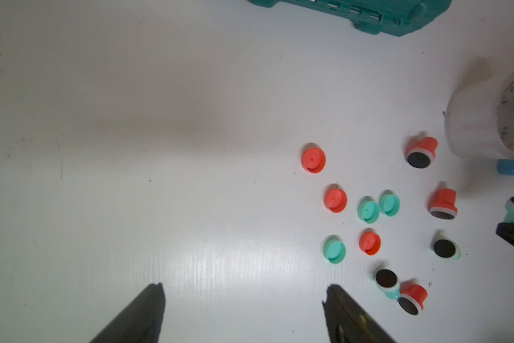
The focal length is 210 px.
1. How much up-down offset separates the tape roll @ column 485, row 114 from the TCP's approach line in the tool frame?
Up by 0.042 m.
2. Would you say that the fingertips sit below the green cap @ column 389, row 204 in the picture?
Yes.
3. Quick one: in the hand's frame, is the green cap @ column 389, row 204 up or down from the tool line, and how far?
Down by 0.059 m.
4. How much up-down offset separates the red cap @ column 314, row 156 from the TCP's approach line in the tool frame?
Up by 0.004 m.
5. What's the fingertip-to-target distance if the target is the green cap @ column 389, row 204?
Roughly 0.253 m.
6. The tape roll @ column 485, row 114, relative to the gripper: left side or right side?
Right.
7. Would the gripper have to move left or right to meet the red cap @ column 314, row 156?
Right.
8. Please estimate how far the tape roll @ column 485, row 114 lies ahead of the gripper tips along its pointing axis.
Roughly 0.184 m.
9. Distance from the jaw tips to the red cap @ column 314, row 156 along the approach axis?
Roughly 0.153 m.
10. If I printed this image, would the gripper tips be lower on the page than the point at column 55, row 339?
No.
